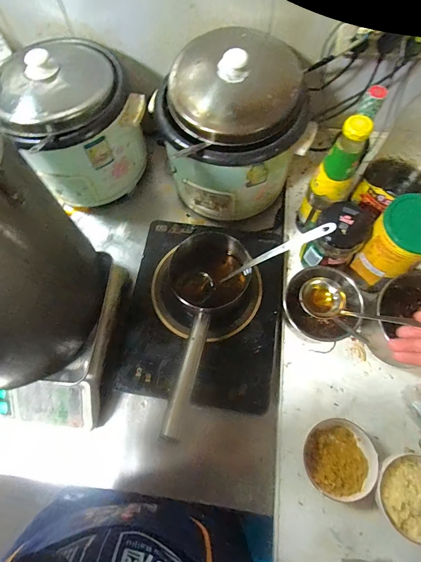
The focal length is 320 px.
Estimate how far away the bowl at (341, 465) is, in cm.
52.1
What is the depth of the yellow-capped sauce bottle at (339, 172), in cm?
54.8
